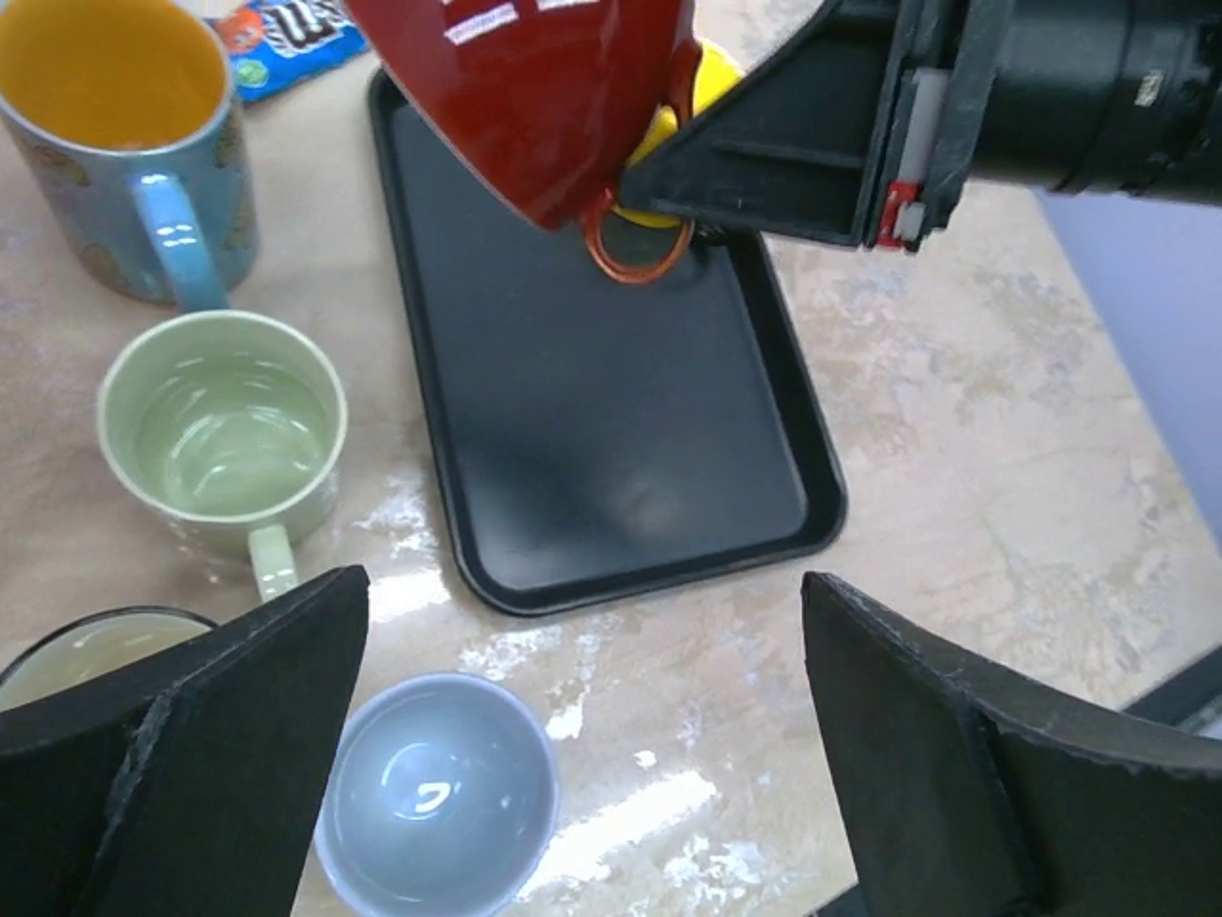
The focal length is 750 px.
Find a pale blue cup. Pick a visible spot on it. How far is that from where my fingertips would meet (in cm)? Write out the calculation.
Where the fingertips would meet: at (581, 587), depth: about 14.8 cm
Pale blue cup: at (159, 220), depth: about 28.3 cm
Ahead = object depth - fingertip depth = 28.3 - 14.8 = 13.5 cm
Right of the fingertips: about -17.0 cm
Down from the fingertips: about -11.8 cm
Distance = sqrt(ahead^2 + right^2 + down^2) = sqrt(13.5^2 + (-17.0)^2 + (-11.8)^2) = 24.7 cm
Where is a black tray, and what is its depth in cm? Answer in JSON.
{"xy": [631, 438], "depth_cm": 44.1}
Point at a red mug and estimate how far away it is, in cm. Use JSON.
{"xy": [545, 90], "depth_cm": 20.2}
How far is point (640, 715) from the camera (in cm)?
39.2
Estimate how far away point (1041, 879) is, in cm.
6.7
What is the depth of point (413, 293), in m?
0.40
